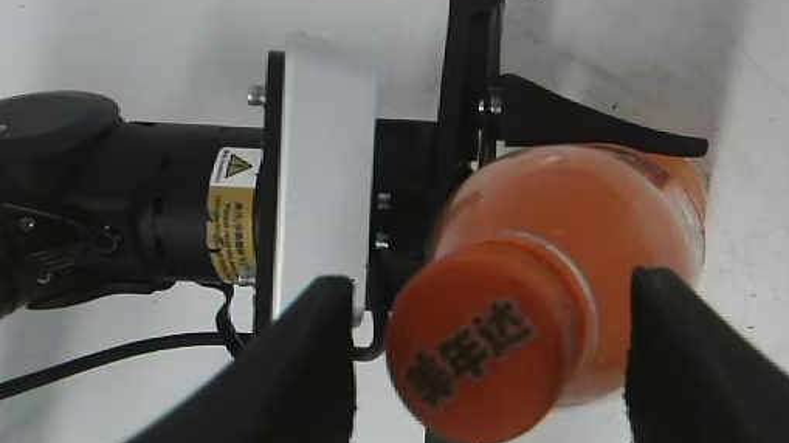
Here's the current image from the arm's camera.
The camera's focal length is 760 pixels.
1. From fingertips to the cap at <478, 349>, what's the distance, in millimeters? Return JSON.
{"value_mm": 14}
